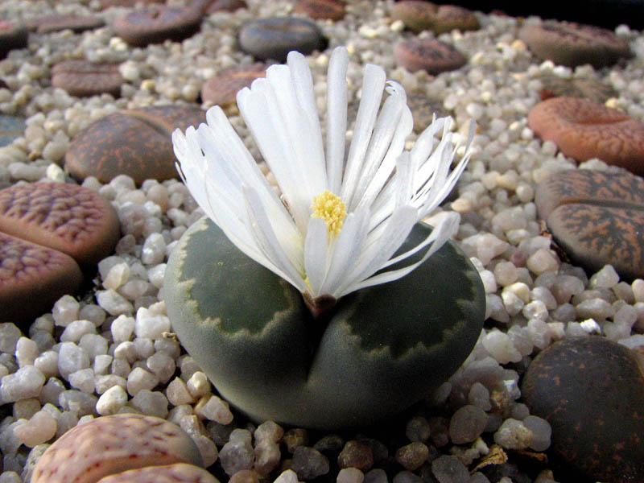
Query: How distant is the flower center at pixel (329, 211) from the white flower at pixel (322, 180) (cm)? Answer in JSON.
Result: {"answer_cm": 0.5}
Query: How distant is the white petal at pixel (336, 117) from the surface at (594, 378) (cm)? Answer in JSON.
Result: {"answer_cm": 3.8}
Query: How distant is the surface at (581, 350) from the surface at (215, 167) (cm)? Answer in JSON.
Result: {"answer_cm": 4.6}
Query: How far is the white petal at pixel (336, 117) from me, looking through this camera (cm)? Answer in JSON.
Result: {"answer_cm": 8.3}
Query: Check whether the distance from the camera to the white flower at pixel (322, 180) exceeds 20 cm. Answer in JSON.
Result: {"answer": false}
